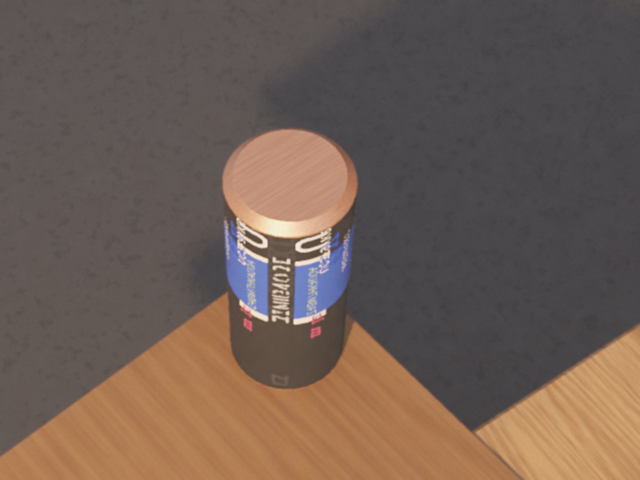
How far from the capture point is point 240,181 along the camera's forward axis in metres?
0.55

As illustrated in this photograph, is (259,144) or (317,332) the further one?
(317,332)

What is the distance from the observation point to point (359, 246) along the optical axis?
5.126 ft

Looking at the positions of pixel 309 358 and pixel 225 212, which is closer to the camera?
pixel 225 212

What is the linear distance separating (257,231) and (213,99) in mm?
1151

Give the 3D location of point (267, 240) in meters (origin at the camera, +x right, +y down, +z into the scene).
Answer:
(-0.020, 0.000, 0.541)

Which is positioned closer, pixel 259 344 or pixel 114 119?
pixel 259 344

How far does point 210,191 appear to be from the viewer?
1598 millimetres

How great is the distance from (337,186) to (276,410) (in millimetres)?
139

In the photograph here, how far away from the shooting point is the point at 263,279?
22.27 inches

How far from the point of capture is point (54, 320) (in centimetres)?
149.8

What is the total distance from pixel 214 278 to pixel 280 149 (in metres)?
0.99

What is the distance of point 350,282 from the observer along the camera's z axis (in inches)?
60.46

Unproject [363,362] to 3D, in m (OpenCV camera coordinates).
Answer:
(0.020, 0.057, 0.655)

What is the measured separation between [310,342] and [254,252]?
0.07 m

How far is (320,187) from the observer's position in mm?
545

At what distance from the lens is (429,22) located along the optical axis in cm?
175.3

